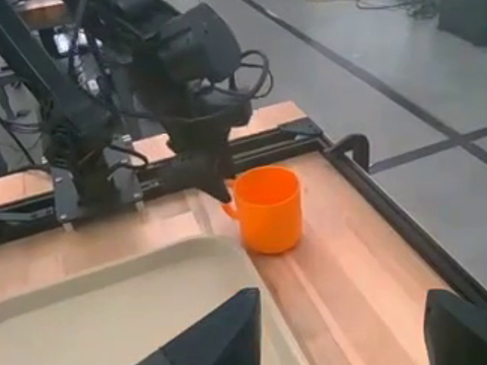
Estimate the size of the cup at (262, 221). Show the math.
True size ≈ 11.5 cm
Endpoints: (262, 167), (262, 253)
Size in pixels = 253 - 167 = 86 px
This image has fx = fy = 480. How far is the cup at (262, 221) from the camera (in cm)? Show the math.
Distance = focal length × true size / size in pixels = 480 × 11.5 / 86 = 64.2 cm
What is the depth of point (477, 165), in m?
2.388
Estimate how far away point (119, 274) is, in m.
0.628
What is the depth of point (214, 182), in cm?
62.3
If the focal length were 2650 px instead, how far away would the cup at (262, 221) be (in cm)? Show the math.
Distance = focal length × true size / size in pixels = 2650 × 11.5 / 86 = 354.4 cm
